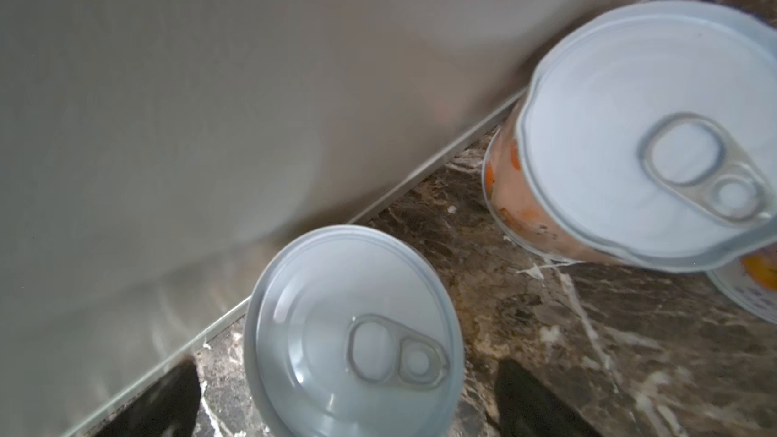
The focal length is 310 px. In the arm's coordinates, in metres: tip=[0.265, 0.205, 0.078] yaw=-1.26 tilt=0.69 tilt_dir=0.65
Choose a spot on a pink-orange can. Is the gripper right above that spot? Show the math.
Pink-orange can: at (649, 130)
Where the gripper would land: (349, 368)
Offset right in the image ≈ 0.092 m
Offset up in the image ≈ 0.068 m
Image right, in the arm's axes = (cos(yaw), sin(yaw)) = (cos(-1.26), sin(-1.26)) = (0.306, -0.952)
Image up, in the arm's axes = (-sin(yaw), cos(yaw)) = (0.952, 0.306)
Move = offset right · image right + offset up · image up = 0.092 · (0.306, -0.952) + 0.068 · (0.952, 0.306) = (0.093, -0.067) m
Goal = tip + move = (0.265, 0.205) + (0.093, -0.067) = (0.358, 0.138) m
Distance to move = √(0.093² + (-0.067)²) = 0.115 m
Lined up (within 0.02 m)? 0.115 ≥ 0.02, so no
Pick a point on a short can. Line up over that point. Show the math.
Short can: at (354, 344)
Where the gripper would land: (349, 368)
Offset right in the image ≈ 0.002 m
Offset up in the image ≈ 0.008 m
Image right, in the arm's axes = (cos(yaw), sin(yaw)) = (cos(-1.26), sin(-1.26)) = (0.306, -0.952)
Image up, in the arm's axes = (-sin(yaw), cos(yaw)) = (0.952, 0.306)
Move = offset right · image right + offset up · image up = 0.002 · (0.306, -0.952) + 0.008 · (0.952, 0.306) = (0.008, 0.001) m
Goal = tip + move = (0.265, 0.205) + (0.008, 0.001) = (0.273, 0.206) m
Distance to move = √(0.008² + 0.001²) = 0.008 m
Lined up before moving (within 0.02 m)? 0.008 < 0.02, so yes
